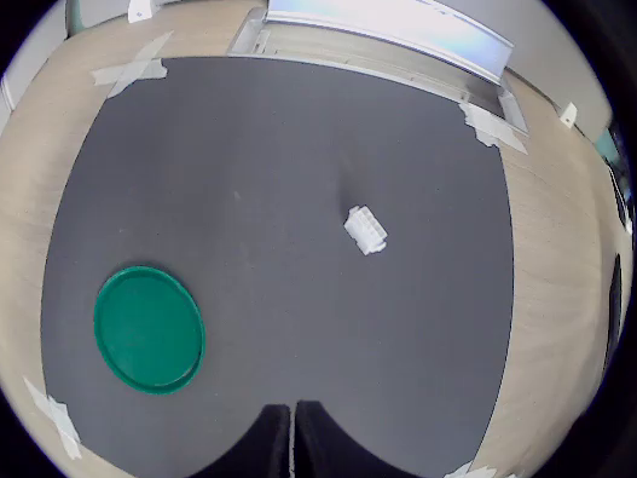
[request] Could you estimate how far the surface at (491, 90) is from the camera? Use a full sentence.
[reply] The camera is separated from the surface at (491, 90) by 13 in.
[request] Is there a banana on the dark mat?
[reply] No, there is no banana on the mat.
[request] Of the surface at (479, 263) and the lid seen at (149, 328), which lies nearer to the camera? Use a full sentence.
[reply] Of the surface at (479, 263) and the lid seen at (149, 328), the shallower in depth is the lid seen at (149, 328).
[request] the spot seen at (366, 229) or the surface at (422, 143) nearer to camera
Use a full sentence.
[reply] The nearer to the camera, of the spot seen at (366, 229) and the surface at (422, 143), is the spot seen at (366, 229).
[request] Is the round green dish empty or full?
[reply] The round green dish is empty.
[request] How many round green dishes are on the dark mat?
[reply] There is one round green dish on the mat.
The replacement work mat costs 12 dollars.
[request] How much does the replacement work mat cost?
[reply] 12 dollars
